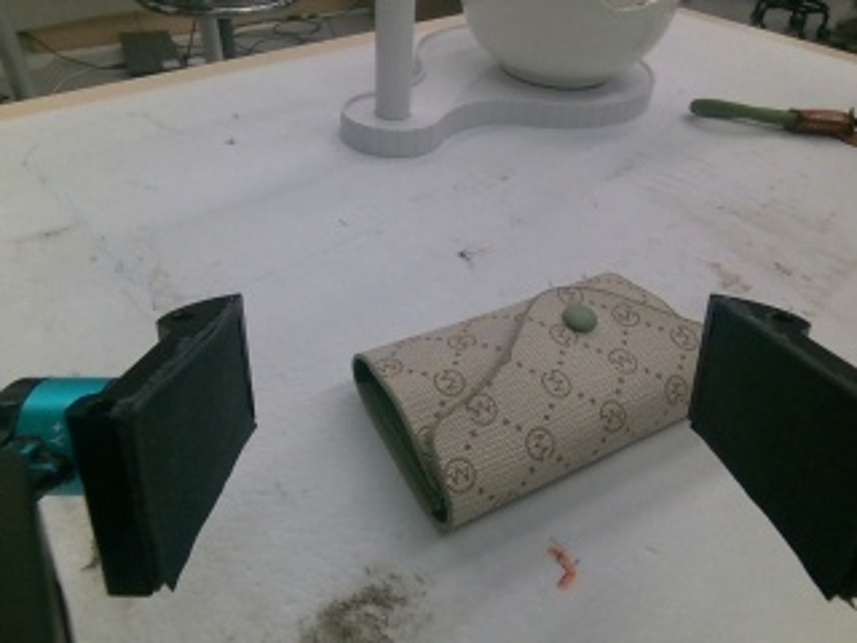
Q: I'm curious how long the beige monogrammed pouch is.
[1] 29 cm
[2] 17 cm
[3] 10 cm
A: 3
Q: How far back from the lens is the tiny orange scrap?
[1] 8 cm
[2] 16 cm
A: 2
Q: How far should the jaws open to grab the beige monogrammed pouch?
[1] 5 cm
[2] 10 cm
[3] 19 cm
[4] 35 cm
A: 1
